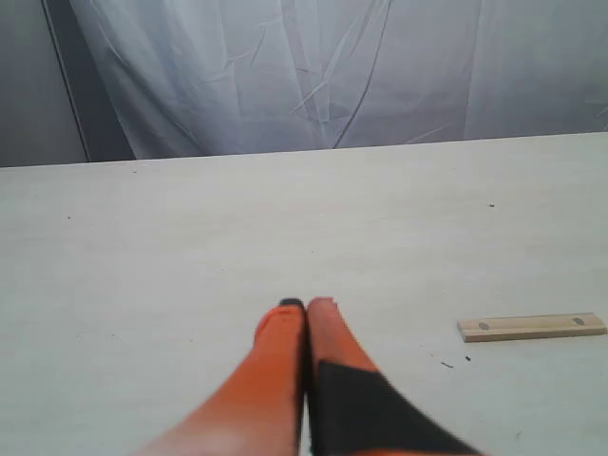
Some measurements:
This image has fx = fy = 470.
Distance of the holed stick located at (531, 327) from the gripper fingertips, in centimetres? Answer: 31.4 centimeters
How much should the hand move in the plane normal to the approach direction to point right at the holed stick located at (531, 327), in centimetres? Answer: 17.8 centimeters right and 14.7 centimeters down
